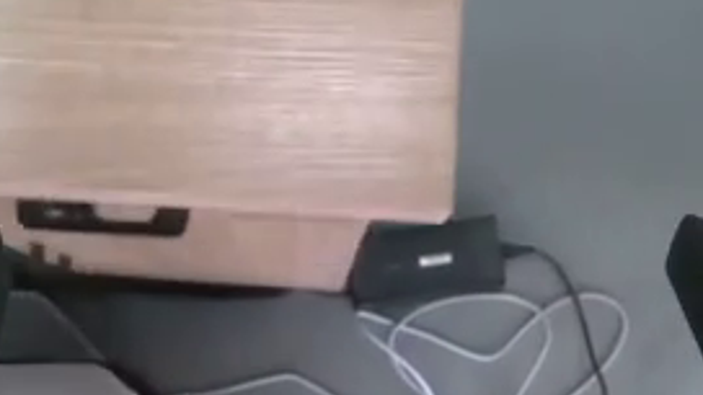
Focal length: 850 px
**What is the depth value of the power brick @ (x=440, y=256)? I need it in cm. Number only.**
111.0

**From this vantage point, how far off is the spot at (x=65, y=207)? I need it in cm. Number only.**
50.8

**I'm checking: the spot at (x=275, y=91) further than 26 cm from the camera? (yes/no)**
yes

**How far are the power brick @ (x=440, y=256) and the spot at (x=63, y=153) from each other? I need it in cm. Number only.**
74.1

